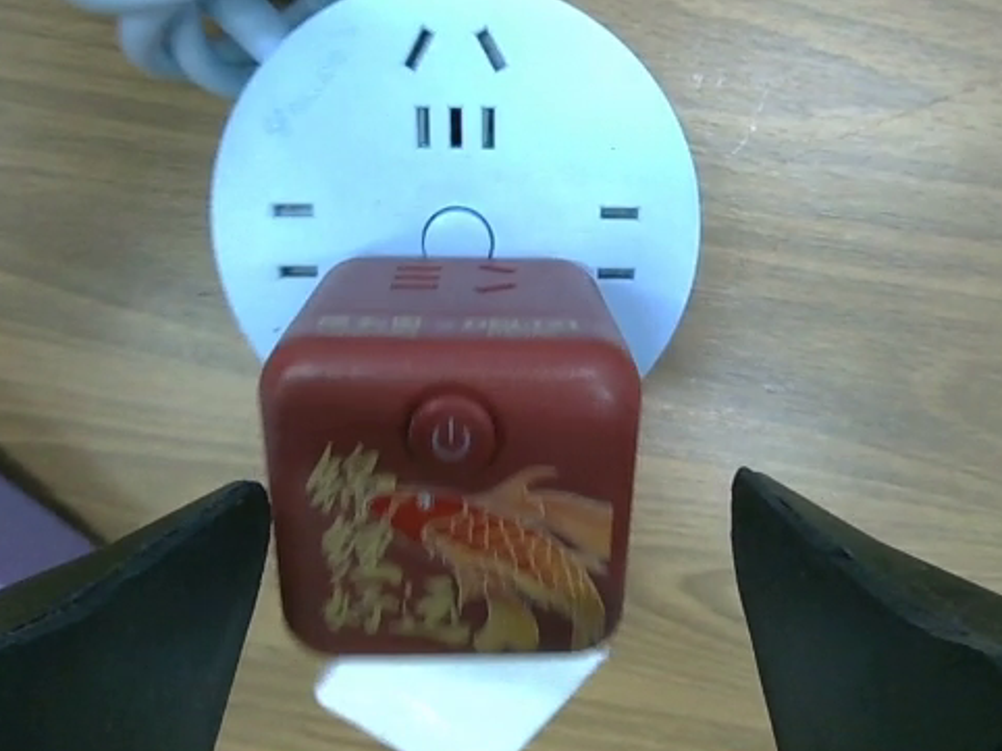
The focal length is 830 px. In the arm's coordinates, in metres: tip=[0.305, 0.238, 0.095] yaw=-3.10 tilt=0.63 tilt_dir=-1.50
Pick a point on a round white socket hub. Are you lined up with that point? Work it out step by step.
Round white socket hub: pixel (456, 154)
Where the gripper would land if lowered straight down: (497, 495)
Offset right in the image ≈ -0.008 m
Offset up in the image ≈ 0.059 m
Image right, in the arm's axes = (cos(yaw), sin(yaw)) = (cos(-3.10), sin(-3.10)) = (-0.999, -0.042)
Image up, in the arm's axes = (-sin(yaw), cos(yaw)) = (0.042, -0.999)
Move = offset right × image right + offset up × image up = -0.008 × (-0.999, -0.042) + 0.059 × (0.042, -0.999) = (0.010, -0.059) m
Goal = tip + move = (0.305, 0.238) + (0.010, -0.059) = (0.315, 0.179) m
Length of the move = √(0.010² + (-0.059)²) = 0.060 m
Lined up (within 0.02 m)? 0.060 ≥ 0.02, so no
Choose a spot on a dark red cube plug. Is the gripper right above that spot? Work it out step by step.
Dark red cube plug: pixel (450, 485)
Where the gripper would land if lowered straight down: (497, 495)
Offset right in the image ≈ -0.004 m
Offset up in the image ≈ 0.012 m
Image right, in the arm's axes = (cos(yaw), sin(yaw)) = (cos(-3.10), sin(-3.10)) = (-0.999, -0.042)
Image up, in the arm's axes = (-sin(yaw), cos(yaw)) = (0.042, -0.999)
Move = offset right × image right + offset up × image up = -0.004 × (-0.999, -0.042) + 0.012 × (0.042, -0.999) = (0.005, -0.012) m
Goal = tip + move = (0.305, 0.238) + (0.005, -0.012) = (0.310, 0.226) m
Length of the move = √(0.005² + (-0.012)²) = 0.013 m
Lined up (within 0.02 m)? 0.013 < 0.02, so yes
